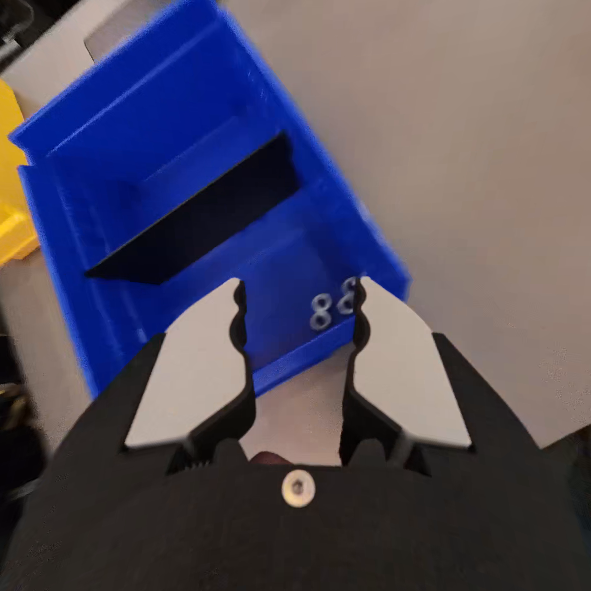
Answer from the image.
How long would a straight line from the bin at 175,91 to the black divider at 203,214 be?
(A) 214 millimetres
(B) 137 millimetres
(B) 137 millimetres
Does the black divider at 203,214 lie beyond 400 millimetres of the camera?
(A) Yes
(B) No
(B) No
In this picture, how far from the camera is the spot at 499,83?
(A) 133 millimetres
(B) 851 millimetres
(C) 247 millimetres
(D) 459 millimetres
(C) 247 millimetres
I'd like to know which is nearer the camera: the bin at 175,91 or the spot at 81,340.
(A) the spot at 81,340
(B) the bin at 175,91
(A) the spot at 81,340
